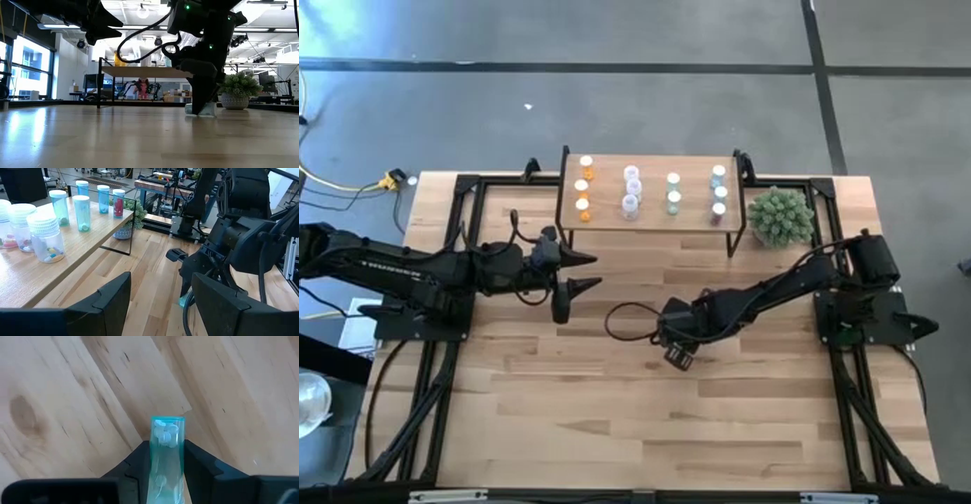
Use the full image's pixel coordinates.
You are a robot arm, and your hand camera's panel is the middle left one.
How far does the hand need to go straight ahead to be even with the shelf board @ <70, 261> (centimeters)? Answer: about 10.0 centimeters
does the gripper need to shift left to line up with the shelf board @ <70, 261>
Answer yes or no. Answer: yes
